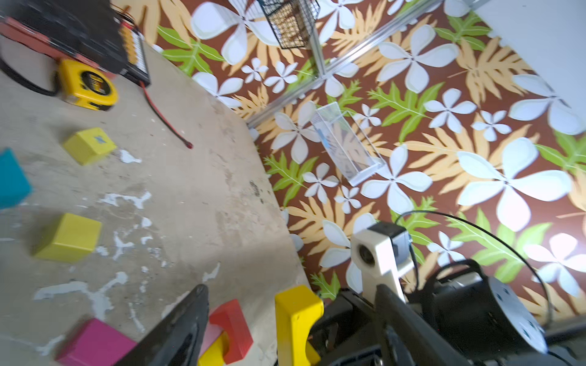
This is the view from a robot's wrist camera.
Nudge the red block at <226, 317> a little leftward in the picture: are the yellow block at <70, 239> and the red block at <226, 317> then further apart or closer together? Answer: Closer together.
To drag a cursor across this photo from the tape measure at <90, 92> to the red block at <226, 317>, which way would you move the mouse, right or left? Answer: Right.
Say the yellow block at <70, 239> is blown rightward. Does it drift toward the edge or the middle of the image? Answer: The middle.
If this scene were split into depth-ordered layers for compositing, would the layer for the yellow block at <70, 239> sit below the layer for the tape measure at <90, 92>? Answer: No.
